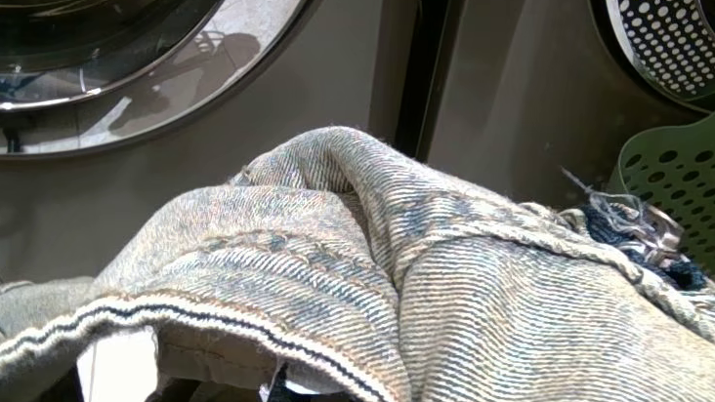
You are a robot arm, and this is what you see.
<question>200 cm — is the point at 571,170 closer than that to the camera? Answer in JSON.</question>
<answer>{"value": true}</answer>
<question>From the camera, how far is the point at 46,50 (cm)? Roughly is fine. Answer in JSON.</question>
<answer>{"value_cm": 50}</answer>
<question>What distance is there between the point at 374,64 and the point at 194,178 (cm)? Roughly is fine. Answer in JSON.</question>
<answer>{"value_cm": 21}</answer>
